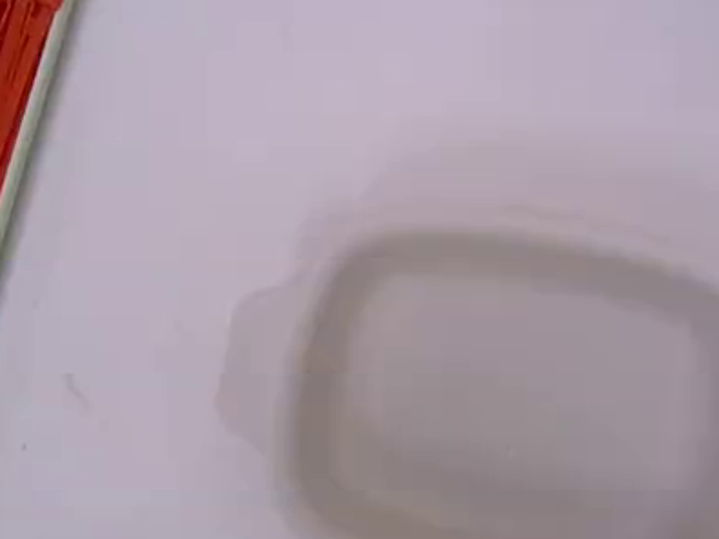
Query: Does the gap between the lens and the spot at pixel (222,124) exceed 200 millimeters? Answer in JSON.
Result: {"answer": true}
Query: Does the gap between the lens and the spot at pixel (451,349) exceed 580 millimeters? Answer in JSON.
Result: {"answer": false}
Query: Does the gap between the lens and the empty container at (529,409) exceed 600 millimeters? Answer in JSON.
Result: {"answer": false}
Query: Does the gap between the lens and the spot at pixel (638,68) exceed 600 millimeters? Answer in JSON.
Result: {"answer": false}
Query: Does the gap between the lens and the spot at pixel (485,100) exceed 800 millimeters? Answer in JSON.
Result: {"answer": false}
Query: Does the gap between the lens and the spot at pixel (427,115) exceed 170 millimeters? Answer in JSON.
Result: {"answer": true}
